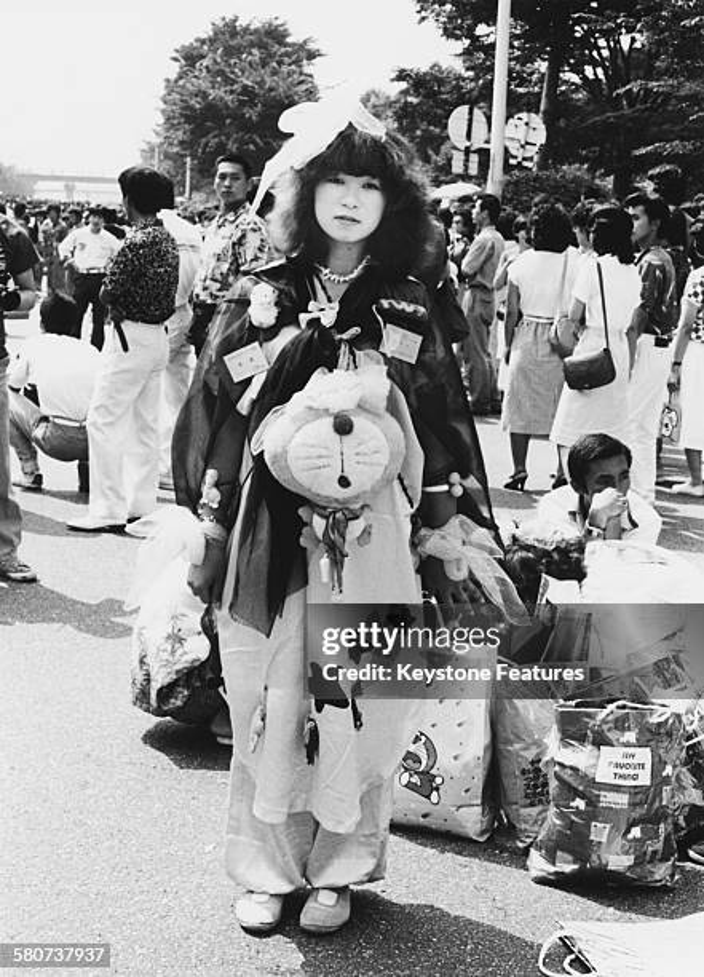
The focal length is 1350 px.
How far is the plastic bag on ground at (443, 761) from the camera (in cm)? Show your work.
Edge pixels: (446, 699), (446, 834)
True size ≈ 35.9 cm
Apparent size = 834 - 699 = 135 px
Distance = focal length * true size / apparent size = 1350 * 35.9 / 135 = 359.0 cm
